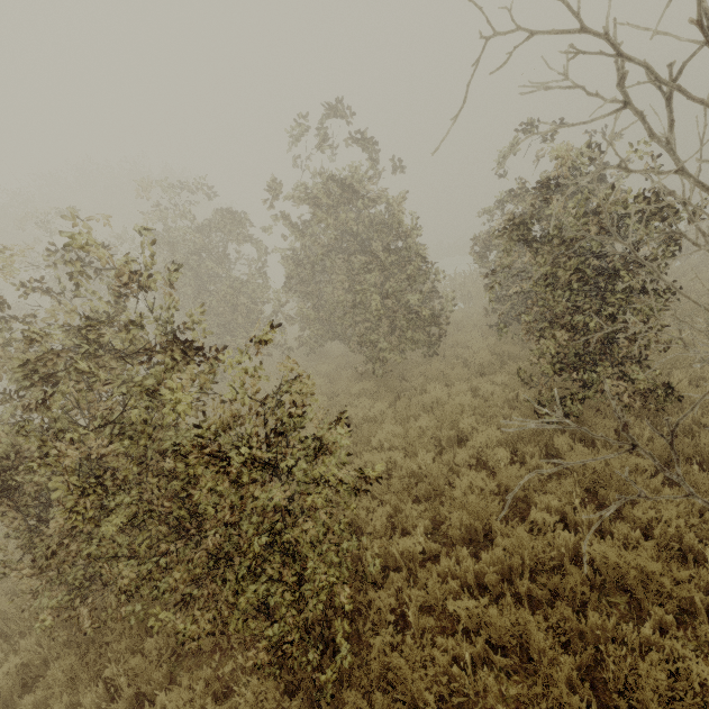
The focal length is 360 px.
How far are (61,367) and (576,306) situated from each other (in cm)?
670

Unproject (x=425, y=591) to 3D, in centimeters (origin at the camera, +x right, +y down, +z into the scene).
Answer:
(82, 274, 416)

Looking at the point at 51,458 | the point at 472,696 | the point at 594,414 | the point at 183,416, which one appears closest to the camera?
the point at 183,416

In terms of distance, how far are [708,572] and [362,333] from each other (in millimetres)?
6940

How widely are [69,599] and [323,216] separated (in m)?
8.06

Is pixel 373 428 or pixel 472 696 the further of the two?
pixel 373 428

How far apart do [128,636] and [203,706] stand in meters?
1.42

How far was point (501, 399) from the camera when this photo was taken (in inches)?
314

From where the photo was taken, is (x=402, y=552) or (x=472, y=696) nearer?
(x=472, y=696)

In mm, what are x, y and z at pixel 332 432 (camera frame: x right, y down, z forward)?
(-195, 666, 3097)

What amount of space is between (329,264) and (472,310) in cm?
771

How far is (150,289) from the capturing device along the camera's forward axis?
3.70 metres

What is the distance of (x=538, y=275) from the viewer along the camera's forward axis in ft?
18.0

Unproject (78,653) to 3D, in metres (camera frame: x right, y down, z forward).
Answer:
(-3.57, 3.85, 4.63)

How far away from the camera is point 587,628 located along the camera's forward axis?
3463 mm

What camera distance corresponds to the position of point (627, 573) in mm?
3959

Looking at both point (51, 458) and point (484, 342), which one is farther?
point (484, 342)

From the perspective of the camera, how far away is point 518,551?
437cm

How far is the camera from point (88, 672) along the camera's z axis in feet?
13.7

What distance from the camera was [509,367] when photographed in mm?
9352

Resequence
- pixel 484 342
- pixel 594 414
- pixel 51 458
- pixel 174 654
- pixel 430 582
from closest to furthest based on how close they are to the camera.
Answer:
pixel 51 458 < pixel 430 582 < pixel 174 654 < pixel 594 414 < pixel 484 342
